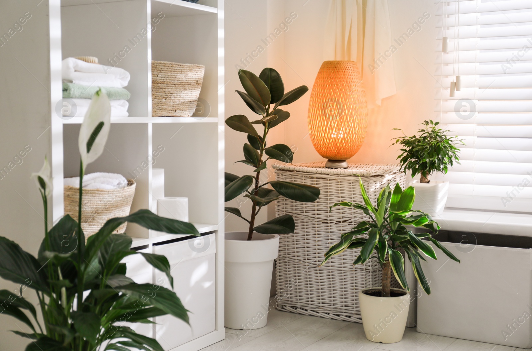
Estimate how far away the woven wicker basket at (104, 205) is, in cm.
174.7
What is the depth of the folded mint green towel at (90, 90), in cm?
169.6
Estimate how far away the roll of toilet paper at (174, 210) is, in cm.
210.0
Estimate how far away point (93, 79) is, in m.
1.722
